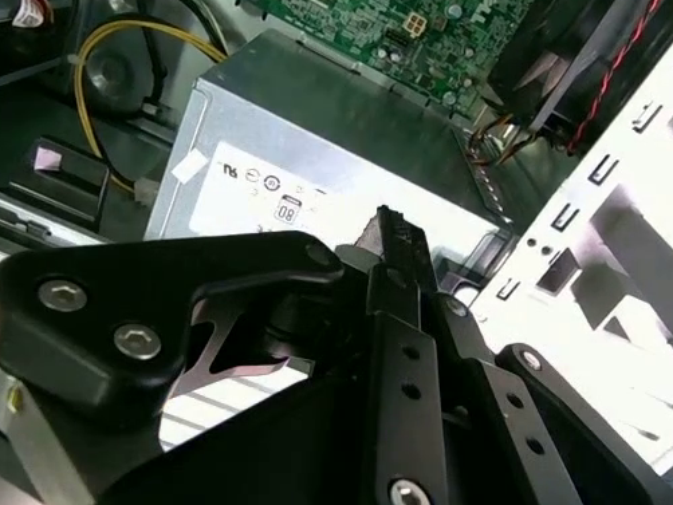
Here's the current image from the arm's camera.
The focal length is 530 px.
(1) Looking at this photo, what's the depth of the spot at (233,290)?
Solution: 9.5 centimetres
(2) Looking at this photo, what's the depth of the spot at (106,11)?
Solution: 33.1 centimetres
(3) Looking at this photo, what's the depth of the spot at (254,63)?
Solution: 24.9 centimetres
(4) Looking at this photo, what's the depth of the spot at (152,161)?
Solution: 34.1 centimetres
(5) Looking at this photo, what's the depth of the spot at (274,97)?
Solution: 22.2 centimetres
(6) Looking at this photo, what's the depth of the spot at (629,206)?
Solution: 37.0 centimetres
